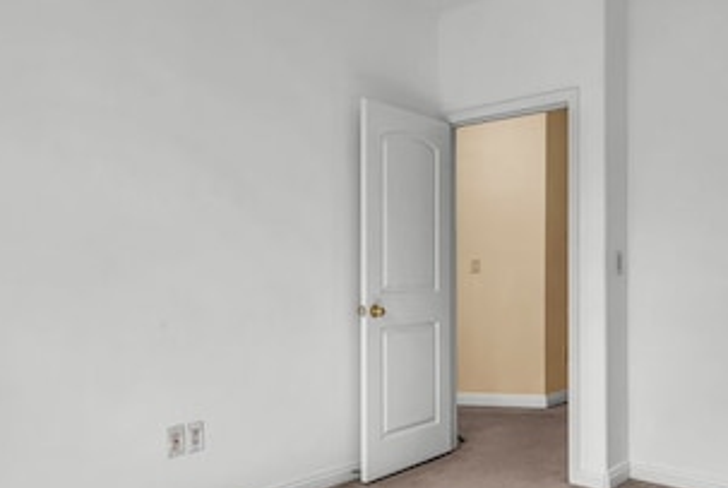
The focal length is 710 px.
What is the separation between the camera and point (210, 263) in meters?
3.09

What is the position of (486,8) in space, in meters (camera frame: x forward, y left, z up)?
(4.17, -0.70, 1.35)

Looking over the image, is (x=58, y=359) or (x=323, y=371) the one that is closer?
(x=58, y=359)

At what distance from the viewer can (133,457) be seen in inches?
109

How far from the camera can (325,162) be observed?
3657 millimetres

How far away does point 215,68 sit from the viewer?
3.15 metres

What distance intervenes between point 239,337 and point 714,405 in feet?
7.73

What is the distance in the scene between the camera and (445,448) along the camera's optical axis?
4267mm

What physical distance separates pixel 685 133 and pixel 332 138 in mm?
1794

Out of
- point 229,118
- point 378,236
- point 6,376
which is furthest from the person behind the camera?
point 378,236

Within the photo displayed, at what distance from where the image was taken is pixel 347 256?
3.76 m

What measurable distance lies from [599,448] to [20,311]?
277 centimetres

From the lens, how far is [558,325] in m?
5.99

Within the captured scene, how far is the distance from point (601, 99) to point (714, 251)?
0.94 m

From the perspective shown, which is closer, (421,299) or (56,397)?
(56,397)

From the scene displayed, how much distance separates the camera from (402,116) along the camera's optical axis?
3.93 metres

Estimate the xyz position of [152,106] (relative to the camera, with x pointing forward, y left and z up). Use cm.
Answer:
(290, 87, 56)

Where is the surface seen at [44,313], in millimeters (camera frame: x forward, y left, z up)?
(2528, 1152, -253)

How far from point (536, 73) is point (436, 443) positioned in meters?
2.18

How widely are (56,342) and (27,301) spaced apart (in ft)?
0.60

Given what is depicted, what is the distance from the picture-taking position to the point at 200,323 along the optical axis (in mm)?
3040

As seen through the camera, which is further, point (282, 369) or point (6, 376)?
point (282, 369)

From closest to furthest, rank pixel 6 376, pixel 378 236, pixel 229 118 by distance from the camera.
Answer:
pixel 6 376 < pixel 229 118 < pixel 378 236
